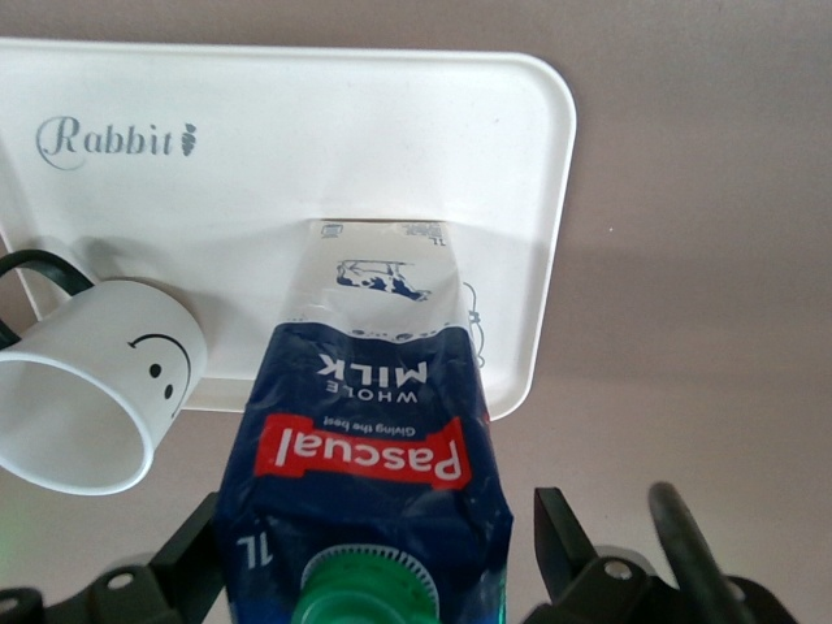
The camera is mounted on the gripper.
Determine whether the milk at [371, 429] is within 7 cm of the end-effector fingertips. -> Yes
